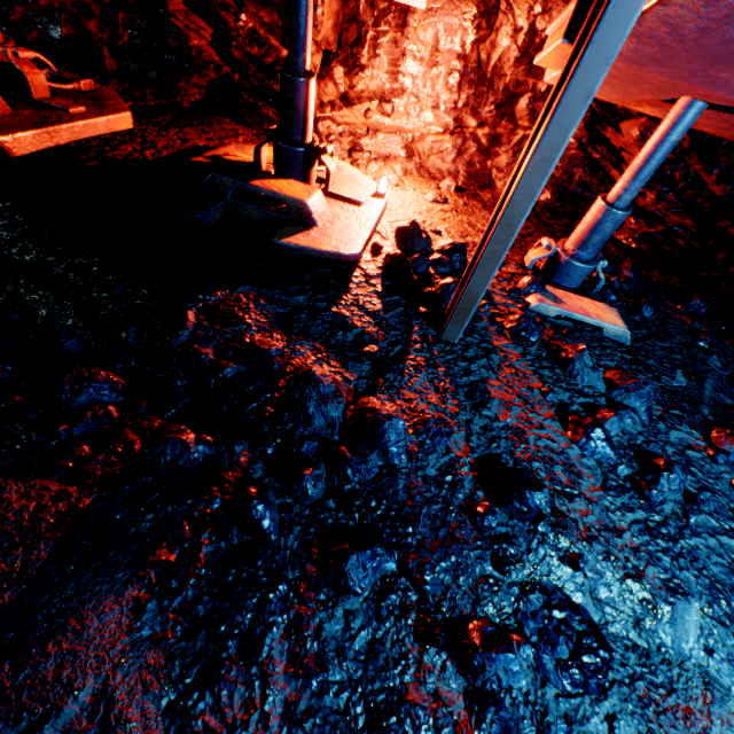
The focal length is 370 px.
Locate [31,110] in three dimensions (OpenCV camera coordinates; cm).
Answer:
(-287, -219, 314)

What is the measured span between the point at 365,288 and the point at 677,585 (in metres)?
2.22

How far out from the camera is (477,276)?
6.57 ft

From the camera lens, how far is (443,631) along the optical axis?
4.29 feet

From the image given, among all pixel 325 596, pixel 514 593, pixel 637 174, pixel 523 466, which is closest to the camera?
pixel 325 596

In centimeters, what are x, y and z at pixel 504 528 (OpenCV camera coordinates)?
(60, 70, 160)

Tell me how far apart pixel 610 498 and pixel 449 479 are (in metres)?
0.86

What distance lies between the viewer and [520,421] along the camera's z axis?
2033mm

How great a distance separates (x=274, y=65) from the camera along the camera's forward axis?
4.47m

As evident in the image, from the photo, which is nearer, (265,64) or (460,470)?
(460,470)

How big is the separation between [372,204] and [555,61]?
1616 millimetres

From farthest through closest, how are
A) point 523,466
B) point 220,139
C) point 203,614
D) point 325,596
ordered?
1. point 220,139
2. point 523,466
3. point 325,596
4. point 203,614

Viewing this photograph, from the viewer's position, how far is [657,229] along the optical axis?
4.62 meters

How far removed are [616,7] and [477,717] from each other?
2.33 meters

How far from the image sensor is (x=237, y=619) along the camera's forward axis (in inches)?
47.4

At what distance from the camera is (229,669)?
1117 mm

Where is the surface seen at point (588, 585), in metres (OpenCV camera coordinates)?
(0.93, 0.92, 1.54)

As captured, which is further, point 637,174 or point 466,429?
point 637,174

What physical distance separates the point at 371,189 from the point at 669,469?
10.7 feet

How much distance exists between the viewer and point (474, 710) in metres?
1.16

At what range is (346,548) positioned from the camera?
4.48 ft

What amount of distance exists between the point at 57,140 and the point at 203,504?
11.5ft

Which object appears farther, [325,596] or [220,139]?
[220,139]
